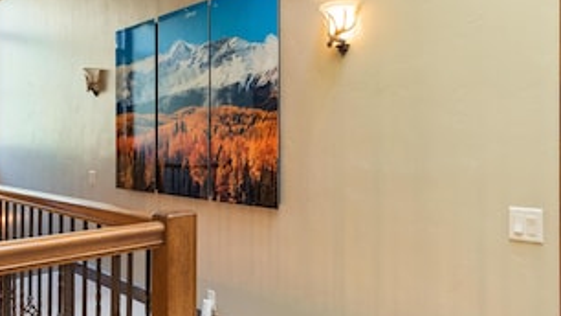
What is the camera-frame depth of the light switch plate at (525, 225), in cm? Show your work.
Edges: (525, 206), (525, 243)
Actual span across the view ≈ 13.7 cm
Span in pixels = 243 - 206 = 37 px
Focal length ≈ 520 px
Depth = focal length * actual span / span in pixels = 520 * 13.7 / 37 = 192.5 cm
